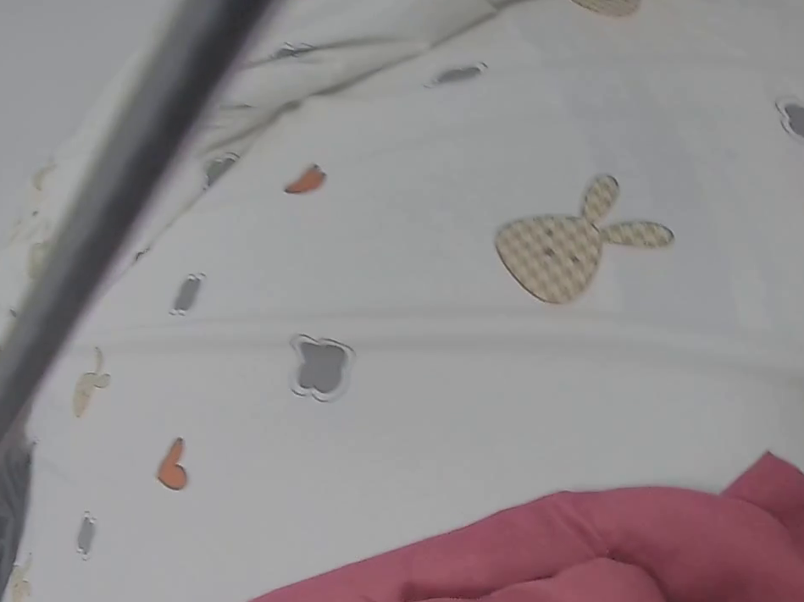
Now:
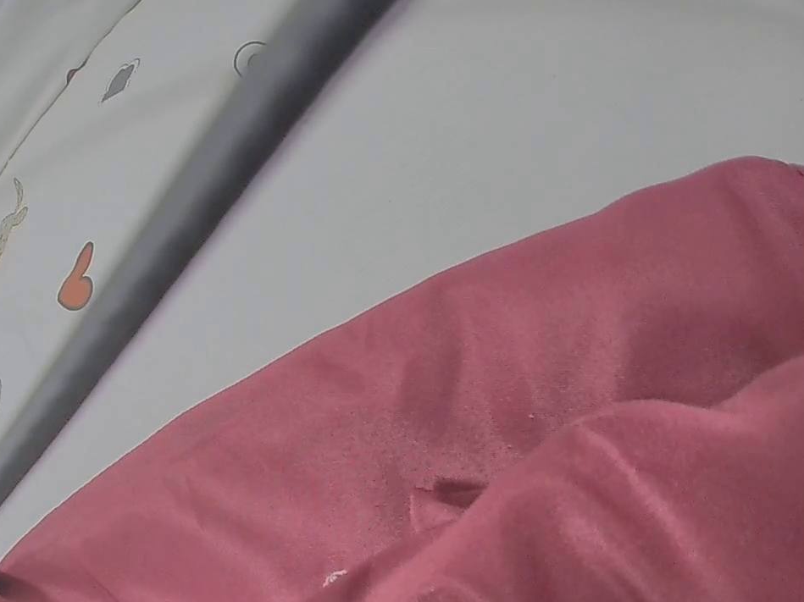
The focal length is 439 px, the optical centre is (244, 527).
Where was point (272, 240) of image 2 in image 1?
[318, 486]
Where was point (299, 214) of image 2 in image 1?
[334, 473]
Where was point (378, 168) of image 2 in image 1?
[379, 453]
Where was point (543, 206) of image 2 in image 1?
[462, 495]
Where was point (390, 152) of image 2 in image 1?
[386, 444]
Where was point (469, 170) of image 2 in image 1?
[427, 466]
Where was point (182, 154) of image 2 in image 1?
[252, 396]
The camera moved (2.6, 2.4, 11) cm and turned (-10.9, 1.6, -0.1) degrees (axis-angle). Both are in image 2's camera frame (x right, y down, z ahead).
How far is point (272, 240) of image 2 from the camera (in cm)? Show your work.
In image 1: (318, 486)
Lens distortion: too large to triangulate
Depth: about 12.6 cm
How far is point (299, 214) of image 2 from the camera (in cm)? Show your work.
In image 1: (334, 473)
Lens distortion: too large to triangulate
Depth: about 11.9 cm
